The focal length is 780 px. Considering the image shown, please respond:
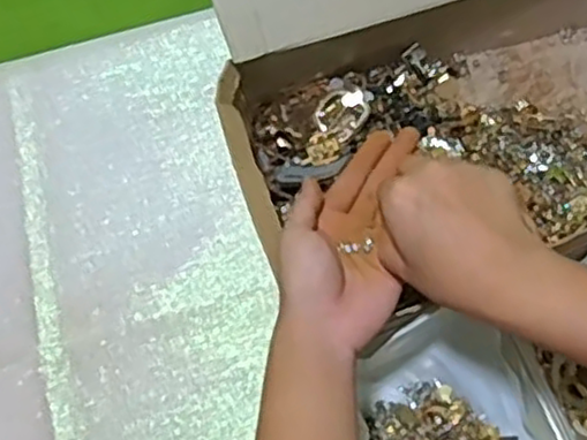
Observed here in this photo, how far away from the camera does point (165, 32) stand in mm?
727

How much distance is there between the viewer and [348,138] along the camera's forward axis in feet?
2.004

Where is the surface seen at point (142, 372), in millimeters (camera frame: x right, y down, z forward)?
(-105, 108, 604)

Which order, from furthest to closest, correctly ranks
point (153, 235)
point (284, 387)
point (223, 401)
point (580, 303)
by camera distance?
point (153, 235), point (223, 401), point (284, 387), point (580, 303)

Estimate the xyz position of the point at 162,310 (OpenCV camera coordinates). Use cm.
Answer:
(-9.6, 6.6, 62.2)

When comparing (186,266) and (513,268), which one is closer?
(513,268)

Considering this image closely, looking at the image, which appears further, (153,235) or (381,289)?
(153,235)

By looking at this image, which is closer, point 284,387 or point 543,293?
point 543,293

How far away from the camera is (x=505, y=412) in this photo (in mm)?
532

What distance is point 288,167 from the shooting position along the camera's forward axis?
0.623 metres

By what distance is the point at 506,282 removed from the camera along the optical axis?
38.9 centimetres

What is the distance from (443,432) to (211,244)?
0.756ft

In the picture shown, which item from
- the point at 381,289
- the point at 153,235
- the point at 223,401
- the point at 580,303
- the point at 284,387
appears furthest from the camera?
the point at 153,235

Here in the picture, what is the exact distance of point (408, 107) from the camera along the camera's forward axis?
625mm

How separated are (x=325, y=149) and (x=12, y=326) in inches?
10.55

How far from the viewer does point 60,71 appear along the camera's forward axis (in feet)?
2.363

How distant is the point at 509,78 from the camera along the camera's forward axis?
25.78 inches

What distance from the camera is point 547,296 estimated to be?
38.0 centimetres

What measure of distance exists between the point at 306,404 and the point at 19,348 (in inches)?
11.46

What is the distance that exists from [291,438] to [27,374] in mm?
281

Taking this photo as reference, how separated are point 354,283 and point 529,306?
11.6 cm

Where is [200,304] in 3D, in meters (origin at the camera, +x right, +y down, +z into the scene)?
(-0.068, 0.062, 0.619)

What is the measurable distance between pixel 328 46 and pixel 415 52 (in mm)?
81
